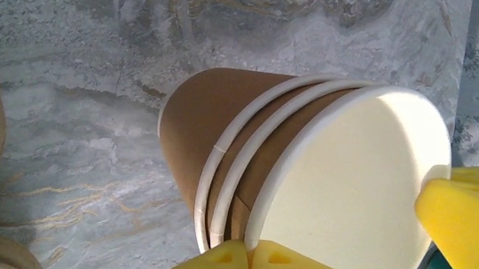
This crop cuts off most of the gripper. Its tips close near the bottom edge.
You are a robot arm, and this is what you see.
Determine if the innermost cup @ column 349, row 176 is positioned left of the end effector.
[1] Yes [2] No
2
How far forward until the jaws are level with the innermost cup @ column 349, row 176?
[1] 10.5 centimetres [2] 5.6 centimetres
2
